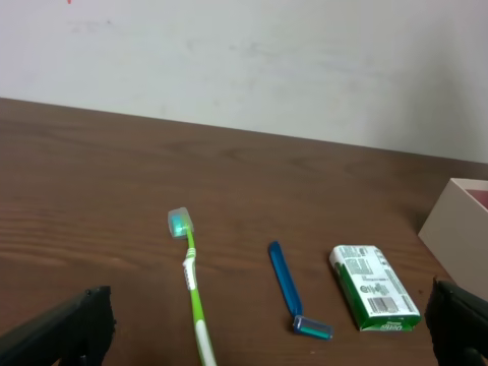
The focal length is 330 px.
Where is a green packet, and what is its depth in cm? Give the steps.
Pixel: (379, 301)
Edges: (355, 246), (393, 330)
Size in the image = sqrt((393 - 355)**2 + (330 - 246)**2) = 92 px
Actual size ~ 8.5 cm
Distance from the camera = focal length * actual size / size in the image = 330 * 8.5 / 92 = 30.5 cm
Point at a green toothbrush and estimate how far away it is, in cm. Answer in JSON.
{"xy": [181, 227], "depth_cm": 34.5}
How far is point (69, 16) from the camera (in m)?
0.481
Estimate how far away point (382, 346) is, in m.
0.285
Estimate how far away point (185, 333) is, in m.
0.258
